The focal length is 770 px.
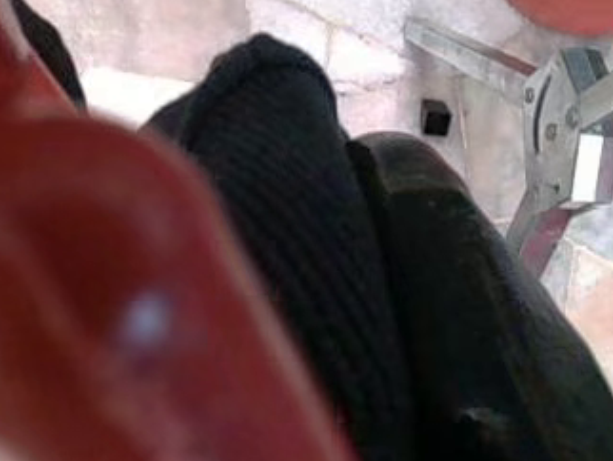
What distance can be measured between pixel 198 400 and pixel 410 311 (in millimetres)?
19

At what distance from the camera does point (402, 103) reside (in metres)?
0.72

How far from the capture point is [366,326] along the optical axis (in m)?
0.07

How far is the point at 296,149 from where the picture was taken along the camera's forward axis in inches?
2.69

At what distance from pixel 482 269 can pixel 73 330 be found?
1.32 inches

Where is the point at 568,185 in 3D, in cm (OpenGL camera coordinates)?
(13.2, 2.4, -41.0)

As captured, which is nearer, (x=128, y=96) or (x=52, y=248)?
(x=52, y=248)

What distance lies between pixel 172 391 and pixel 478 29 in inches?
28.68

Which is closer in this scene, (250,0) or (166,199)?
(166,199)

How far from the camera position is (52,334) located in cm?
6.2

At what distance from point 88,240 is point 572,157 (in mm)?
377

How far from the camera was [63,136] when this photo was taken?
0.06m

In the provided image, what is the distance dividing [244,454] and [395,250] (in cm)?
2.1

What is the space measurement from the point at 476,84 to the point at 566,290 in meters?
0.20

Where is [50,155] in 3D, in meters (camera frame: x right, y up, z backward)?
(-0.022, 0.006, -0.063)

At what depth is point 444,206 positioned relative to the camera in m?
0.07

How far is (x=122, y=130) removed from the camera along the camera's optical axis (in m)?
0.07

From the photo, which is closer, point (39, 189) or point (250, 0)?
point (39, 189)

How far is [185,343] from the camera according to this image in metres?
0.06

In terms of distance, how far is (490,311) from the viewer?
63 millimetres

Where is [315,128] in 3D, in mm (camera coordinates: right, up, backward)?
(1, 9, -71)
